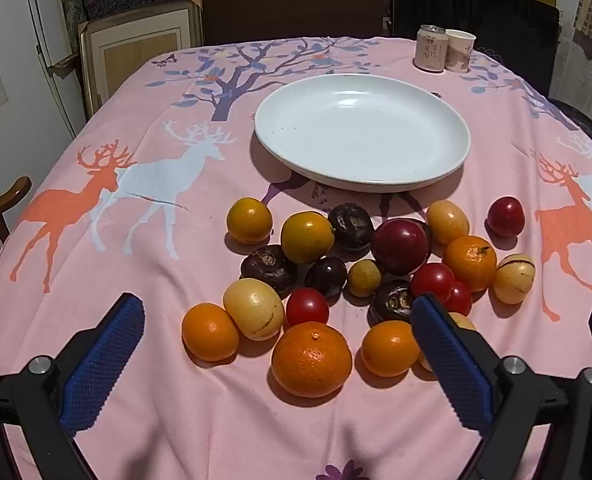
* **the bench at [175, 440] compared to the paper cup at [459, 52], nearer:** The bench.
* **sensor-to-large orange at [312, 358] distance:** 17.1 cm.
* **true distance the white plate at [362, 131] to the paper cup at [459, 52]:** 38.2 cm.
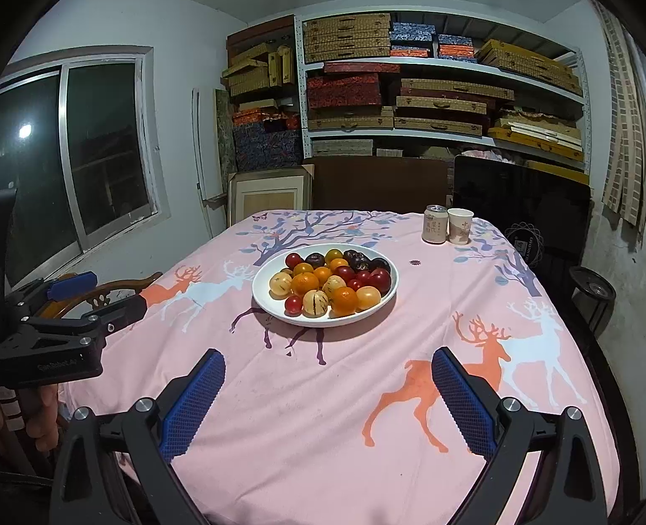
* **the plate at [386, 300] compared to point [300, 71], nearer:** The plate at [386, 300].
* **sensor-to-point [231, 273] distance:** 54.5 cm.
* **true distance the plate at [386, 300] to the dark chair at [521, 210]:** 134.7 cm.
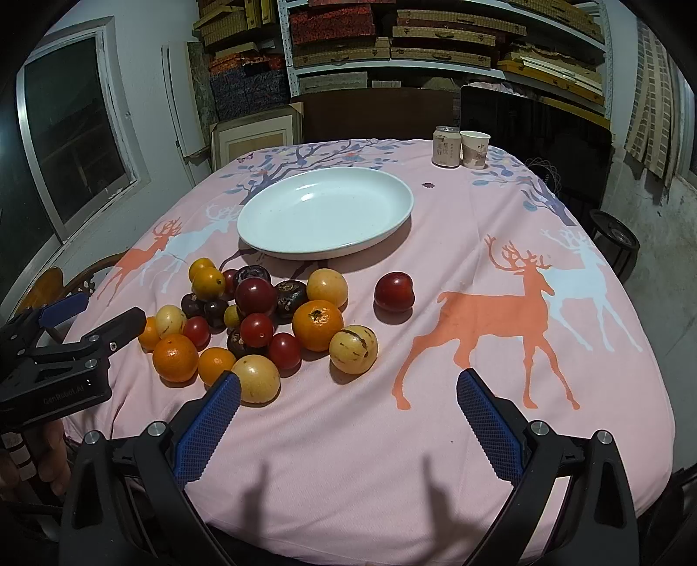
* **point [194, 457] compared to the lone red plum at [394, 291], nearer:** Point [194, 457].
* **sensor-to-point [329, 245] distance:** 33.5 cm.
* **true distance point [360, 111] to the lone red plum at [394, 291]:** 138.7 cm.
